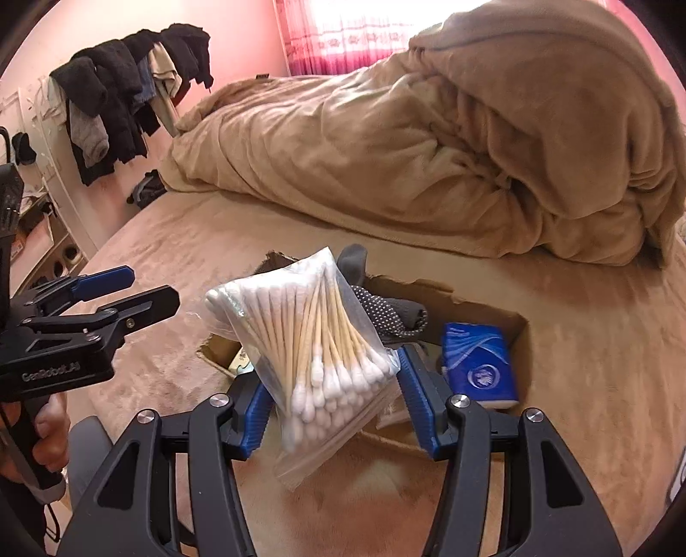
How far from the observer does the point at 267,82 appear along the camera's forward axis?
25.83 inches

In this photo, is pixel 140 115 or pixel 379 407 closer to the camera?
pixel 379 407

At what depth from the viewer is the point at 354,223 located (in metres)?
0.380

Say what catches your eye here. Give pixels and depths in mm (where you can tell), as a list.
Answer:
- open cardboard box (485, 309): 194 mm
- grey sock (386, 313): 207 mm
- blue tissue pack (476, 364): 167 mm
- rack (129, 94)

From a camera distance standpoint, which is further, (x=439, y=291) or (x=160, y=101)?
(x=160, y=101)

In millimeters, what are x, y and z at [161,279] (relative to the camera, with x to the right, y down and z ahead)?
(-294, -3, 369)

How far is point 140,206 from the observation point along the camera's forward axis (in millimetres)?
1346

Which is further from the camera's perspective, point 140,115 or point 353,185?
point 140,115

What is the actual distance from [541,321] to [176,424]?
339 millimetres

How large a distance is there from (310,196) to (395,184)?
5.68 inches

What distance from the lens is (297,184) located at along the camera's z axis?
398mm

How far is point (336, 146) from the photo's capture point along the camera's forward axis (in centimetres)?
33.3

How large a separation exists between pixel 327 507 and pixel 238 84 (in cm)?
95.6

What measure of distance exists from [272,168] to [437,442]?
0.448 metres

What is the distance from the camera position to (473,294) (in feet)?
0.937

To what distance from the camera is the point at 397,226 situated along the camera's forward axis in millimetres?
362

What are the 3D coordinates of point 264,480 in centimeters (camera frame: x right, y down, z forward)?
(-6.4, 17.3, 17.4)

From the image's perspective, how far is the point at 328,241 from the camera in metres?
0.379
